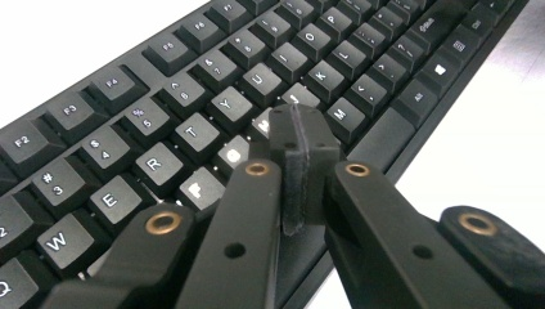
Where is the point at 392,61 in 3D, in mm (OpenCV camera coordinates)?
(60, -46, 138)

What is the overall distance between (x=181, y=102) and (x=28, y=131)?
0.185 ft

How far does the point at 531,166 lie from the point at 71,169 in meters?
0.21

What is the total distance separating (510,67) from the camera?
6.84 inches

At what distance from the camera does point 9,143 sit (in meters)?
0.10

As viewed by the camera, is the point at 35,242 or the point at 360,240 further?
the point at 35,242

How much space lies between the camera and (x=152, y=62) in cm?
12.6

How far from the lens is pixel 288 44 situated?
133 mm

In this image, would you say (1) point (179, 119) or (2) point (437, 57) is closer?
(1) point (179, 119)

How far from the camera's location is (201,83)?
0.12m

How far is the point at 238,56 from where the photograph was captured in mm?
129

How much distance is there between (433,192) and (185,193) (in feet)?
0.38

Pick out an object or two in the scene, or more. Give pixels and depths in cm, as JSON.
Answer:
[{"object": "keyboard", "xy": [160, 97], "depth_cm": 11.9}]

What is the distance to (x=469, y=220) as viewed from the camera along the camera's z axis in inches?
2.41

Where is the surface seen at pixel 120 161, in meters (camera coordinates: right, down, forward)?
(-0.057, 0.003, 0.104)

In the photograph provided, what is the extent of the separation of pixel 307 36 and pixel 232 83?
1.76 inches

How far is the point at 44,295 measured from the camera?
86mm

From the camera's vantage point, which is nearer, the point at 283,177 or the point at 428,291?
the point at 428,291
